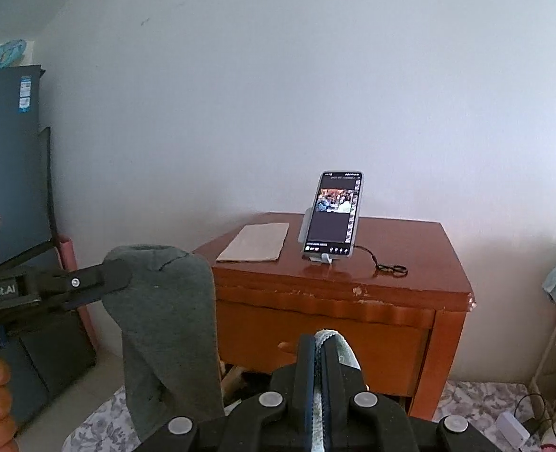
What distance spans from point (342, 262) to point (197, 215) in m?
0.638

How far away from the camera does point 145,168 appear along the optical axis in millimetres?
998

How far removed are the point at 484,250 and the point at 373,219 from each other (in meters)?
0.314

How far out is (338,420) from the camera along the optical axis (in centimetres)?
6.6

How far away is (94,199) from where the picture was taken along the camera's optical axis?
3.901 ft

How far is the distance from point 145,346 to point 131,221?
1070 millimetres

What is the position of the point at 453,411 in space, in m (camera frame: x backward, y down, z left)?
(-0.569, 0.501, -0.475)

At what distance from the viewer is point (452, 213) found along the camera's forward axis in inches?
24.99

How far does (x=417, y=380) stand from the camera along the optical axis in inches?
15.07

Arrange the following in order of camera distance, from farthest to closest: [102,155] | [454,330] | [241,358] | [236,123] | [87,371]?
[87,371]
[102,155]
[236,123]
[241,358]
[454,330]

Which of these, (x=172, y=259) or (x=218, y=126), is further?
(x=218, y=126)

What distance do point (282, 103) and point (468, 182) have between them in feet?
1.718

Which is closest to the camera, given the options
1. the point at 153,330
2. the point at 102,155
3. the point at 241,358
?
the point at 153,330

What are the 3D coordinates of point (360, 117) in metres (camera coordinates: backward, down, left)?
(-0.675, -0.278, -0.197)

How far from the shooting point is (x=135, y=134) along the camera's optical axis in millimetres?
981

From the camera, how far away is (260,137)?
0.794m

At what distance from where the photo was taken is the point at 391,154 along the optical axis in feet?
2.188

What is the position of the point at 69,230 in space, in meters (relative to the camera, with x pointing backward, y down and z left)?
(-1.376, -0.019, 1.219)

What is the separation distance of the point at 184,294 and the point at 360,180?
375mm

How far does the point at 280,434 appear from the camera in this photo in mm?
64

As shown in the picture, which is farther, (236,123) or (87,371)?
(87,371)

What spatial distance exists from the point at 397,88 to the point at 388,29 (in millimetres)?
174

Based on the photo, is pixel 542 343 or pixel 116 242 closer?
pixel 542 343
